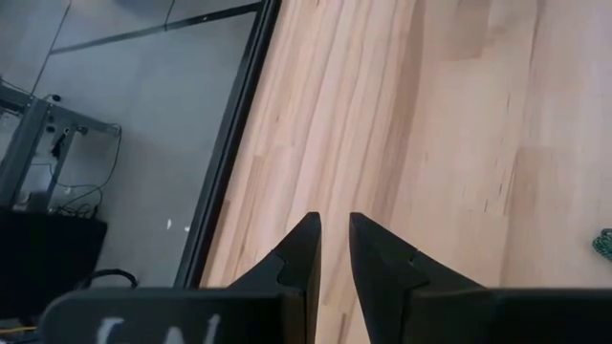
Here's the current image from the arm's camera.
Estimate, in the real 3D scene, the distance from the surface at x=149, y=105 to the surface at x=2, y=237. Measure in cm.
116 cm

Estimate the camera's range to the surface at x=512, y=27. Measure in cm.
34 cm

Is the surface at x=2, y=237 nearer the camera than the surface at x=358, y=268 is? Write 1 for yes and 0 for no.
0

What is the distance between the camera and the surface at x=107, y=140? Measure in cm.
245 cm

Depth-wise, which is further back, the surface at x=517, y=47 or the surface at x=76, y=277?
The surface at x=76, y=277

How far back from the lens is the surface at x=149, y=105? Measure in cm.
228 cm

